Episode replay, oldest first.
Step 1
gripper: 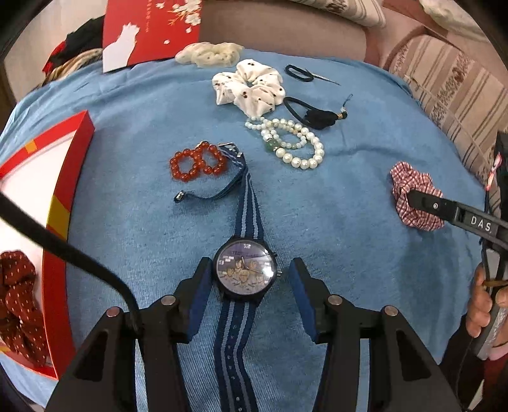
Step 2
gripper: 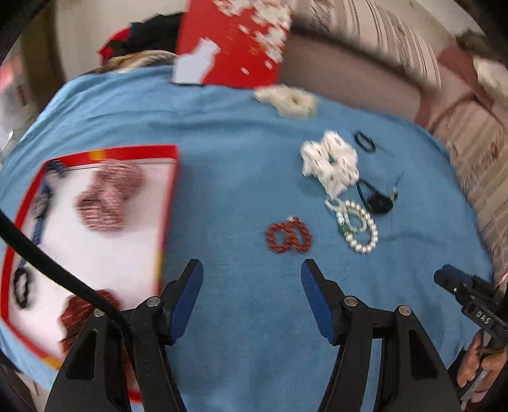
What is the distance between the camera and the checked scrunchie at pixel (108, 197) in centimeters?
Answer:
15.2
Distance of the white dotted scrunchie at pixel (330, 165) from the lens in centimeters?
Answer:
22.3
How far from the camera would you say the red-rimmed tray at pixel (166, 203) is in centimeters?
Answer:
17.3
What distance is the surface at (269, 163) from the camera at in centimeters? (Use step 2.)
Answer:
25.1
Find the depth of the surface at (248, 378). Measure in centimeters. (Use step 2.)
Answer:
12.3
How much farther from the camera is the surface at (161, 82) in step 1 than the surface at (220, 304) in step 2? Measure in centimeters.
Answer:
6.5
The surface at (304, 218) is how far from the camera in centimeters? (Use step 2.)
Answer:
22.0
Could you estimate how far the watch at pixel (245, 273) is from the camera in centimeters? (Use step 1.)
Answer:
11.0
